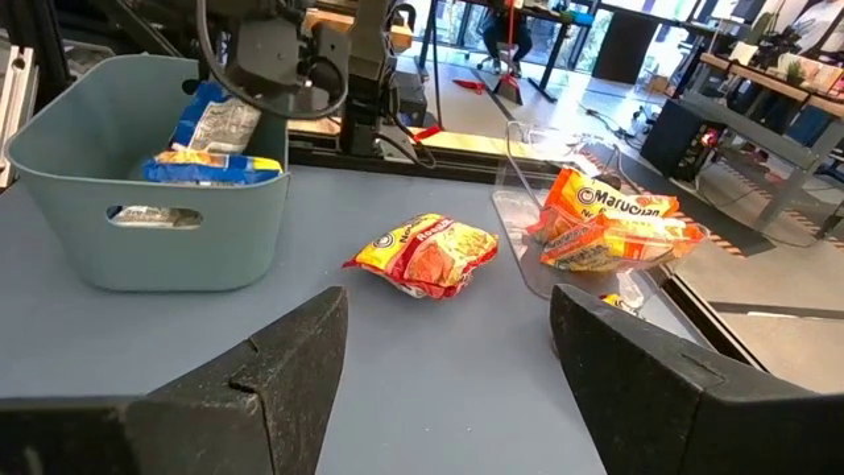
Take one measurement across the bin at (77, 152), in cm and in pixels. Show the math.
Real span: about 21.5 cm
Edge pixels: (69, 88), (235, 286)
Apparent span = sqrt((235 - 69)^2 + (286 - 88)^2) = 258 px
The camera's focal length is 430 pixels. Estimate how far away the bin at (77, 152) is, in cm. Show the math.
Distance = focal length * real span / apparent span = 430 * 21.5 / 258 = 35.8 cm
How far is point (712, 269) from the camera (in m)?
2.24
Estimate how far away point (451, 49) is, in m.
4.30
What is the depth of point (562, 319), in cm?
10.0
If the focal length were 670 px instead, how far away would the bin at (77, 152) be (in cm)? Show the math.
Distance = focal length * real span / apparent span = 670 * 21.5 / 258 = 55.8 cm
